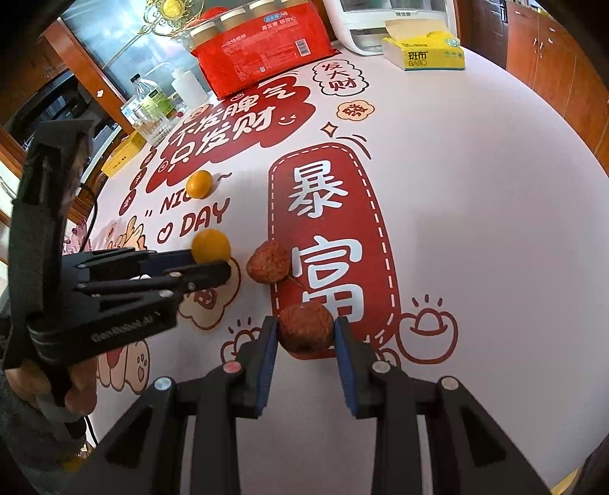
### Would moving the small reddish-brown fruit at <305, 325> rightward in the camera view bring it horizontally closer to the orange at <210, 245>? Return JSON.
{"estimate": "no"}

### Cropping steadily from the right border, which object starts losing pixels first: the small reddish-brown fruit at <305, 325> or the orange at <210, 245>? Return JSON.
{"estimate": "the small reddish-brown fruit"}

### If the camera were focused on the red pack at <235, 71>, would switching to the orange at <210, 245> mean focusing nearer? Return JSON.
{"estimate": "yes"}

